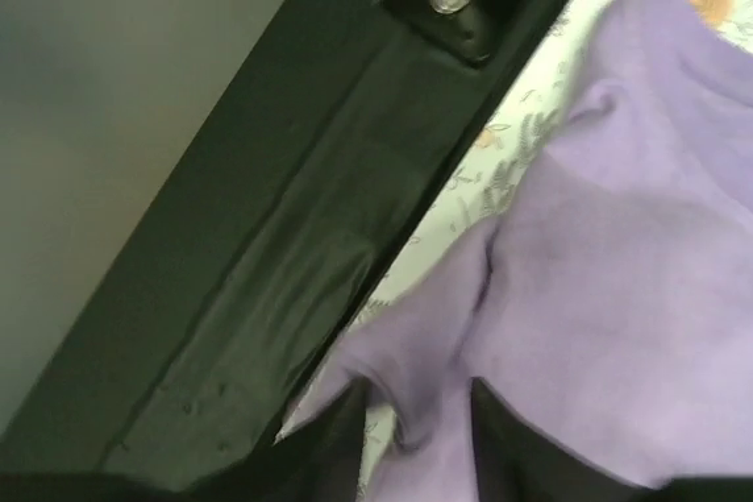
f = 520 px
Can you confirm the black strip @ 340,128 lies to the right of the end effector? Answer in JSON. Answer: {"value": false}
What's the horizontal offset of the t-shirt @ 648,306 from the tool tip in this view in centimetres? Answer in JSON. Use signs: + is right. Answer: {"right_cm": 11.8}
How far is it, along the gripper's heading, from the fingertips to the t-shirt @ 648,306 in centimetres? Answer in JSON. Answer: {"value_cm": 9.7}
